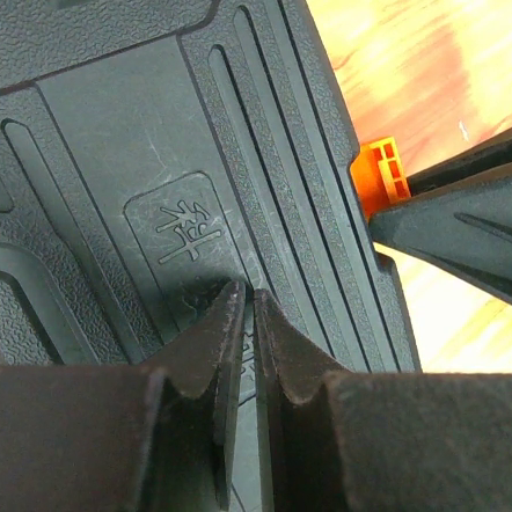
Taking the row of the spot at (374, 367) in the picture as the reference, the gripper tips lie above it.
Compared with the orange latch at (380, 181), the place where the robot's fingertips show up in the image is lower.
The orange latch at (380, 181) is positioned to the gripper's right.
